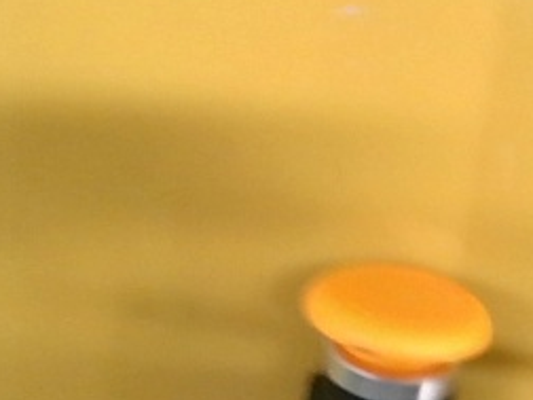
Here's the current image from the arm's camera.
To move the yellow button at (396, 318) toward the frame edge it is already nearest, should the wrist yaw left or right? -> Left.
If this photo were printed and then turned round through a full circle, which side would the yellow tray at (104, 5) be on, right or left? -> Left.
